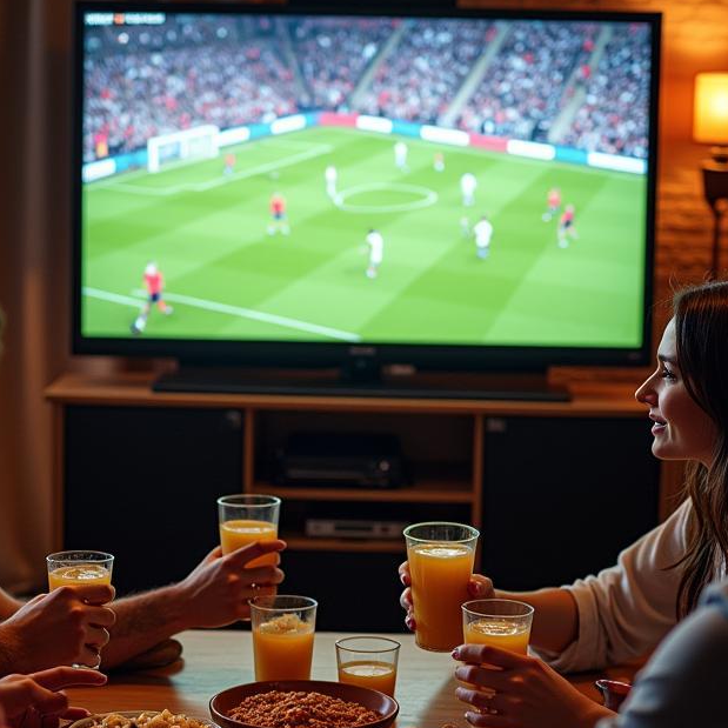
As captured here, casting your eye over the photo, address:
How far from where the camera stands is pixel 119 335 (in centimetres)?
516

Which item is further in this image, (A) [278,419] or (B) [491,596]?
(A) [278,419]

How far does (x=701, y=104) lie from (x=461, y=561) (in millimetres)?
3310

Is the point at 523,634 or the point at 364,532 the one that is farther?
the point at 364,532

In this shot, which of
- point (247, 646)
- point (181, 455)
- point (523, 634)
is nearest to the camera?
point (523, 634)

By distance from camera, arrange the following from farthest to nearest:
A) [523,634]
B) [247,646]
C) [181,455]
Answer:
[181,455]
[247,646]
[523,634]

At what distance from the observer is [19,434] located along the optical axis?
546cm

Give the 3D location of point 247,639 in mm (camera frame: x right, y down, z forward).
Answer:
(-190, 448, 2646)

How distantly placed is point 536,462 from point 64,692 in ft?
9.53

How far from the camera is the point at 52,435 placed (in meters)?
5.45

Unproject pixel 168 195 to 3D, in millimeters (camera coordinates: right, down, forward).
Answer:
(-613, -528, 5153)

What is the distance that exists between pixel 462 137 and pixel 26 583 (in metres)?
2.07

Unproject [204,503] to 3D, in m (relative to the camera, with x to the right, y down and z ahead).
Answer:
(-0.49, 0.42, 4.94)

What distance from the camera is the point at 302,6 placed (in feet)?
16.6

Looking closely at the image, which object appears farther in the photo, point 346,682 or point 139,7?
point 139,7

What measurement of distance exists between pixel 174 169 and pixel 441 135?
33.2 inches

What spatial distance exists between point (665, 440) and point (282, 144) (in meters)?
2.85

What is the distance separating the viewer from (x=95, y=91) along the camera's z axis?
16.7 feet

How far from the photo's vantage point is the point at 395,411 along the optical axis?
498 centimetres

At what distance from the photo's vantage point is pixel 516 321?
204 inches

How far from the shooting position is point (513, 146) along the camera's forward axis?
17.0ft

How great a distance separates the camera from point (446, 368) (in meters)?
5.21

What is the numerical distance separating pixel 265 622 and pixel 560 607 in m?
0.52
